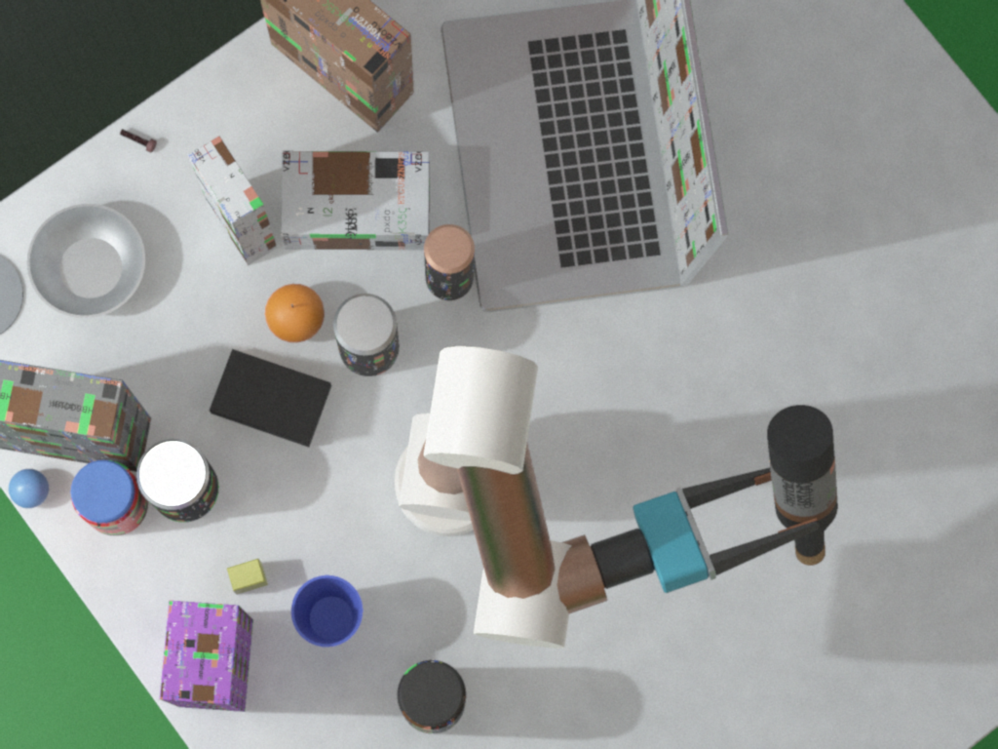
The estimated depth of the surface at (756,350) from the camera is 2.43 meters.
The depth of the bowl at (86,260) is 2.43 meters.
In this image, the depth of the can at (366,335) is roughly 2.30 meters.
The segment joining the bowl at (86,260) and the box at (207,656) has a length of 0.50 meters.
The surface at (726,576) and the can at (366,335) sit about 0.47 meters from each other.
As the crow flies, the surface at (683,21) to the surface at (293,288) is 0.50 meters.
